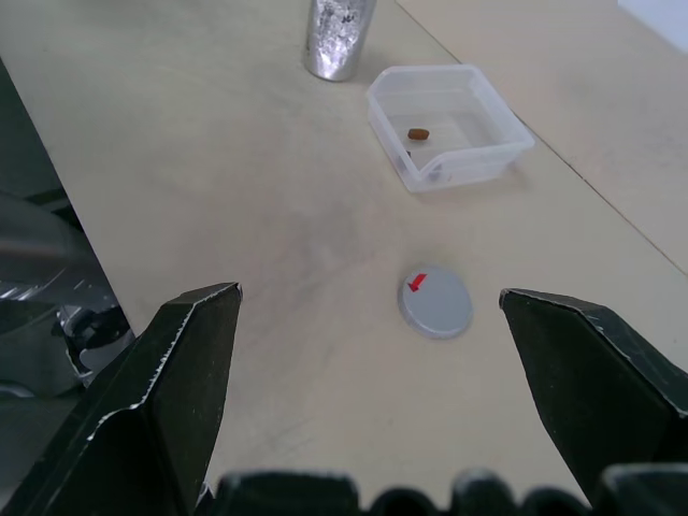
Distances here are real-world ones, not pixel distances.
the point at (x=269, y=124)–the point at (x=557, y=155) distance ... 27.5 centimeters
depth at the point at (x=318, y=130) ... 35.1 centimeters
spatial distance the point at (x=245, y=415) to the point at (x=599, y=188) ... 36.9 centimeters
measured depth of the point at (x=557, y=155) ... 40.7 centimeters
